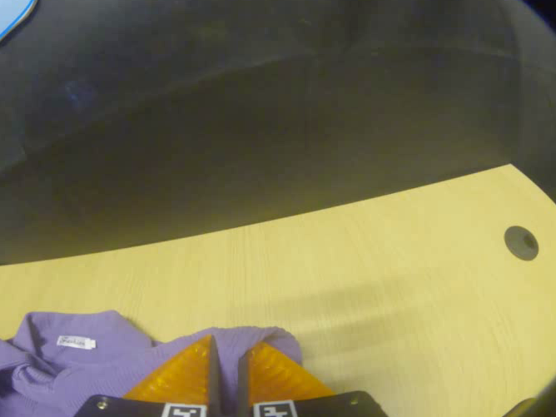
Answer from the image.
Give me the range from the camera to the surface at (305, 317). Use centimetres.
20.2 centimeters

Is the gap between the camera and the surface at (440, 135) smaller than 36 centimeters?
Yes

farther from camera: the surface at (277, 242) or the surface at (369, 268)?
The surface at (277, 242)

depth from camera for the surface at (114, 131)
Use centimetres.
20.6 centimeters

